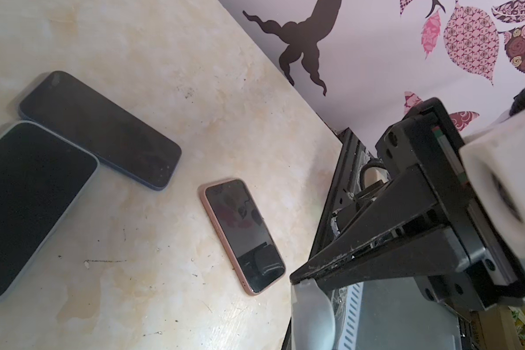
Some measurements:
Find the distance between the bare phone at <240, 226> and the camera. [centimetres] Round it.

40 cm

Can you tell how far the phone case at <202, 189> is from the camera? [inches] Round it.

16 in

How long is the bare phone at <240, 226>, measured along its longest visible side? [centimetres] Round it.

15 cm

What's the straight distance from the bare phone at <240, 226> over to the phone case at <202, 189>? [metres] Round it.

0.07 m

